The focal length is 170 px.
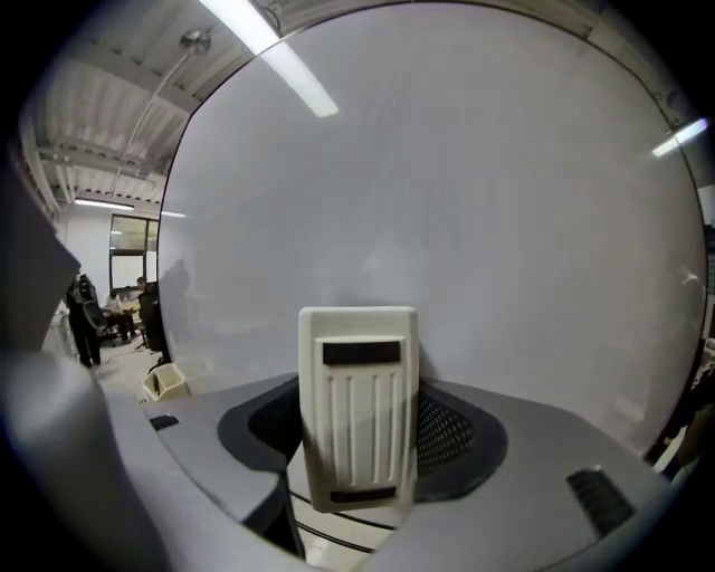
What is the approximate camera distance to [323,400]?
77 millimetres

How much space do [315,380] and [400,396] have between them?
46 mm

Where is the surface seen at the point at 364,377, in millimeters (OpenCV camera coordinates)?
(3, 47, 80)

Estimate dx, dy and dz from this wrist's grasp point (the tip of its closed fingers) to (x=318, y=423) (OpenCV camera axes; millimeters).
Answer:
(-14, 21, -32)

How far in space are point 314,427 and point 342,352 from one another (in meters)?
0.05

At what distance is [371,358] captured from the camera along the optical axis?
8.0 centimetres

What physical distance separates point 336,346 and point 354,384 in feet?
0.07

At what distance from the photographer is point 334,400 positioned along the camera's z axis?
78 mm

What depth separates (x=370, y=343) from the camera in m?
0.08

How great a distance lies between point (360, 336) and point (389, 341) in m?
0.01

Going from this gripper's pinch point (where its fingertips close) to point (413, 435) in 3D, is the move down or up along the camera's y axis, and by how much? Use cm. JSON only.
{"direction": "down", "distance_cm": 3.4}

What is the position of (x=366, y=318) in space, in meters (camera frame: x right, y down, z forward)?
(0.004, 0.016, 0.082)

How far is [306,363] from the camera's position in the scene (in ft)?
0.26

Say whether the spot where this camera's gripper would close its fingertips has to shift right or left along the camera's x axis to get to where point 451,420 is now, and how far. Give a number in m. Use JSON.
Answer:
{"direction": "right", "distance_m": 0.048}

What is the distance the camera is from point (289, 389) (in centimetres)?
7.8

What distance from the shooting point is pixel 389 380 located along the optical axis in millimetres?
81

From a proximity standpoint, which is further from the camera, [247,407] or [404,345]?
[404,345]

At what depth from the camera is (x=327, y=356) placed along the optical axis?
0.264 ft

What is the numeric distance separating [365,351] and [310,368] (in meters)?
0.03

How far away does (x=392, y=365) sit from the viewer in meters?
0.08

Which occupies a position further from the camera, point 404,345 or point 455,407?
point 404,345

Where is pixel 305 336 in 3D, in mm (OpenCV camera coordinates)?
(-27, 26, 82)

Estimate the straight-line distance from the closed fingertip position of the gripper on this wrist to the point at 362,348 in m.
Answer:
0.04

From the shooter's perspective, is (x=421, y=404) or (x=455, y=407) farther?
(x=421, y=404)
